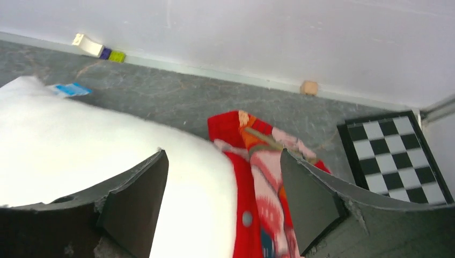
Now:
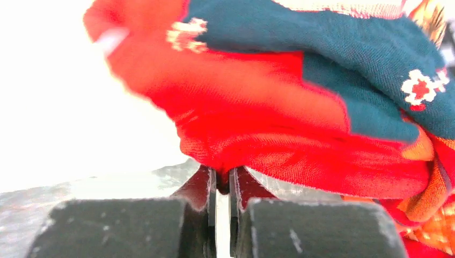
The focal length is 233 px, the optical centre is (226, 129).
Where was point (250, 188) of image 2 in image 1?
on the gripper
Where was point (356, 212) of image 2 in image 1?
on the gripper
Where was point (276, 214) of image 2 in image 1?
on the gripper
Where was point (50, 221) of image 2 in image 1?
on the gripper
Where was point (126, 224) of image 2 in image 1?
on the gripper
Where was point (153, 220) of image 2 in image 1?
on the gripper
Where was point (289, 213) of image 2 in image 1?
on the gripper
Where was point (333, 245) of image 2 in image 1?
on the gripper
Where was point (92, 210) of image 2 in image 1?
on the gripper
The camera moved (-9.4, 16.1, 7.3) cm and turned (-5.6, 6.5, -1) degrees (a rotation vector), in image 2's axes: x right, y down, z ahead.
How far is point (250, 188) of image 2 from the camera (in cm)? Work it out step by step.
Same point in image 1: it moves with the camera, so can't triangulate
Estimated depth ≈ 8.6 cm
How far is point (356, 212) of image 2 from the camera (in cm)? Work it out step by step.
Same point in image 1: it moves with the camera, so can't triangulate
Estimated depth ≈ 3.3 cm
